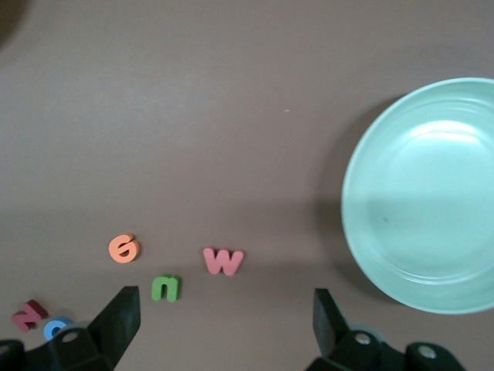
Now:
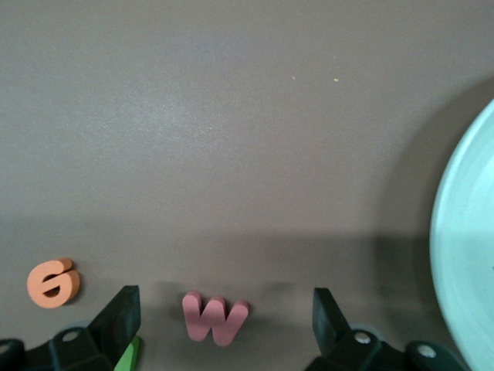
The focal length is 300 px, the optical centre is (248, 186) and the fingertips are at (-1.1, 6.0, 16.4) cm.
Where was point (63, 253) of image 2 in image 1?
[127, 230]
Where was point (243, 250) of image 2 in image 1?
[237, 218]
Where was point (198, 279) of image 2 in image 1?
[211, 238]
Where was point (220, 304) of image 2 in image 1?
[226, 252]
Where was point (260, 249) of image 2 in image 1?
[248, 217]
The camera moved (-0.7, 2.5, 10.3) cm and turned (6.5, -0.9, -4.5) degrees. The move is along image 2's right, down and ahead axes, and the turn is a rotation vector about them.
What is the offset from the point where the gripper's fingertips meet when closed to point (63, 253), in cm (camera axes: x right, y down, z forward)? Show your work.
In image 1: (127, 230)
Lens distortion: small
With the camera's turn undone = (127, 230) rotated by (-6.5, 0.9, 4.5) degrees = (125, 255)
Disparity in x = 125 - 63 = 62 px
Pixels from centre = 125 - 248 = -123 px
Depth = (focal length · move right - pixels from centre · move ahead) / disparity = (300 · (-0.7) - (-123) · 10.3) / 62 = (-210 - (-1266.9)) / 62 = 1056.9 / 62 = 17.0 cm
Right of the camera ≈ -10.6 cm
Down from the camera ≈ 3.9 cm
From the fingertips = (right, down, depth) - fingertips = (-10.6, 3.9, 17.0) - (-1.1, 6.0, 16.4) = (-9.5, -2.1, 0.6) cm
Is that point where the fingertips would close? no
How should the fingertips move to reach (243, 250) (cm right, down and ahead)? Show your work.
In image 1: (237, 218)
Lens distortion: small
With the camera's turn undone = (237, 218) rotated by (-6.5, 0.9, 4.5) degrees = (238, 252)
Disparity in x = 238 - 243 = -5 px, too small to triangulate
Depth by eye ≈ 16.7 cm
Right of the camera = (x - centre x) · depth / focal length = (243 - 248) · 16.7 / 300 = -0.3 cm
Down from the camera = (y - centre y) · depth / focal length = (250 - 186) · 16.7 / 300 = 3.6 cm
From the fingertips = (right, down, depth) - fingertips = (-0.3, 3.6, 16.7) - (-1.1, 6.0, 16.4) = (0.8, -2.4, 0.3) cm
Is that point where the fingertips would close? no
